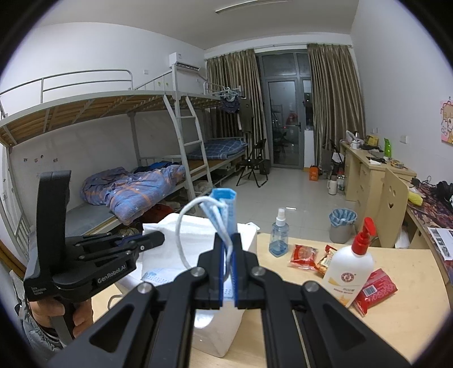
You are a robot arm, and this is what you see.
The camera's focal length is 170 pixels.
Is the blue spray bottle at (279, 235) small enough across to fit a 2 cm opening? (Y/N) N
For this photo, is the folded blue face mask or the blue spray bottle at (279, 235) closer to the camera? Reply in plain English. The folded blue face mask, I think.
Checking: how far is the blue spray bottle at (279, 235) from the tissue at (195, 243), in cm? Reply in plain English. They're about 23.1 cm apart.
Between the white pump bottle at (351, 269) and the folded blue face mask at (226, 209), how far is it, in cm? Reply in plain English. 23.2 cm
The foam box is how far from the camera, in cm? Reply in plain English. Approximately 14.6 cm.
